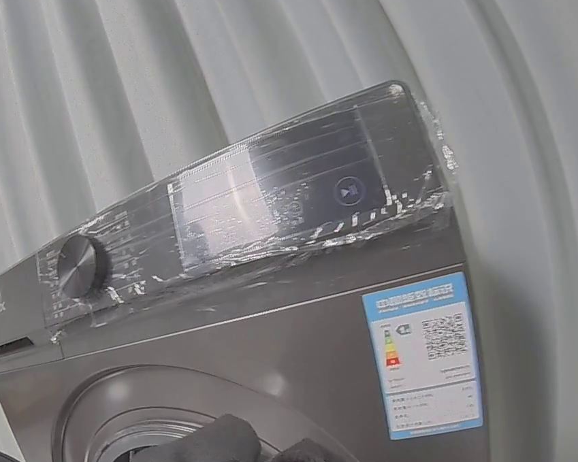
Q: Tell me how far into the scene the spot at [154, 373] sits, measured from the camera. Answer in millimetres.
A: about 288mm
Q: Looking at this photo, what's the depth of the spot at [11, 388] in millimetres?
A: about 343mm
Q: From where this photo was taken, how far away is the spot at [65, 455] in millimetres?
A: about 332mm
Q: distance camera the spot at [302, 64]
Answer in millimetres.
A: about 729mm
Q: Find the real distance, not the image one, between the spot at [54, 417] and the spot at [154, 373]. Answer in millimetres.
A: about 186mm
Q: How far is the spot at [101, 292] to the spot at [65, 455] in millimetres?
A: about 265mm
